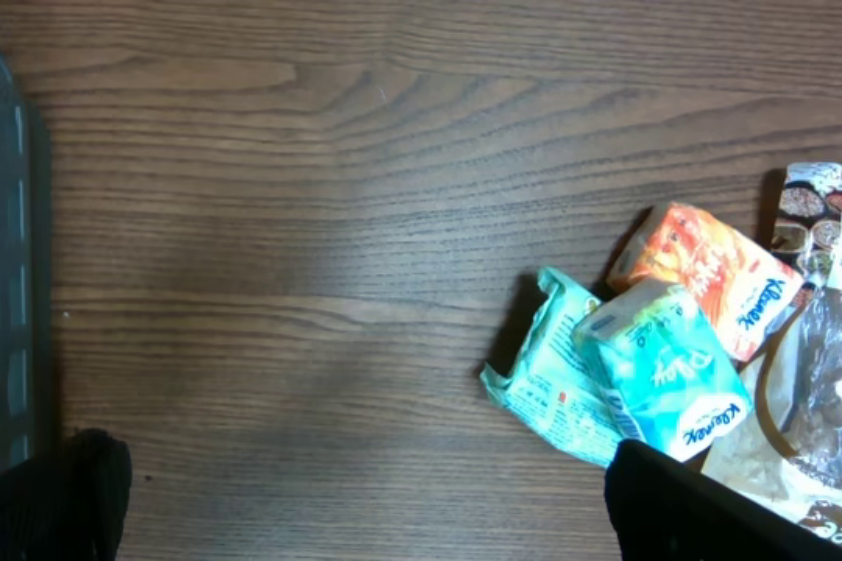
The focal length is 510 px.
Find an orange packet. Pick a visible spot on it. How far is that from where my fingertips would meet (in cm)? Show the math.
Where the fingertips would meet: pixel (359, 461), depth ≈ 9.5 cm
Orange packet: pixel (689, 250), depth ≈ 25.1 cm
Ahead = object depth − fingertip depth = 25.1 − 9.5 = 15.6 cm
Right of the fingertips ≈ 16.4 cm
Down from the fingertips ≈ -5.0 cm
Total distance = √(ahead² + right² + down²) = √(15.6² + 16.4² + (-5.0)²) = 23.2 cm
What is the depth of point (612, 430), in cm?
24.2
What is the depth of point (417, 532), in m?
0.271
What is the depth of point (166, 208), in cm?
26.4
